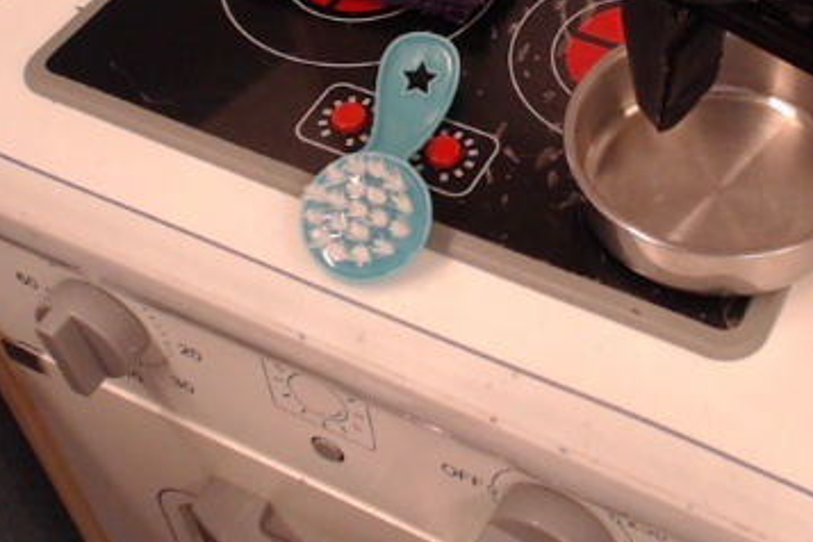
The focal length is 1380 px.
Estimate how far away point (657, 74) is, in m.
0.333
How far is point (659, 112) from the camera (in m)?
0.343
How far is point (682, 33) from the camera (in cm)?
32.6
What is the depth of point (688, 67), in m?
0.341
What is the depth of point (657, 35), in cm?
32.3
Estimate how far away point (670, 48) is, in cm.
32.5
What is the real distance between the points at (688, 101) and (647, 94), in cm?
1.7
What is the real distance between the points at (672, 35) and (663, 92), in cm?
1.9
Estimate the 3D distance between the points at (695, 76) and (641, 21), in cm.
3.2
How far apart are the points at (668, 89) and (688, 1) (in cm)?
2.7
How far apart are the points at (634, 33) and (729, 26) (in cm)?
2.3
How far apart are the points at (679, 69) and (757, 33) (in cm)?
2.8
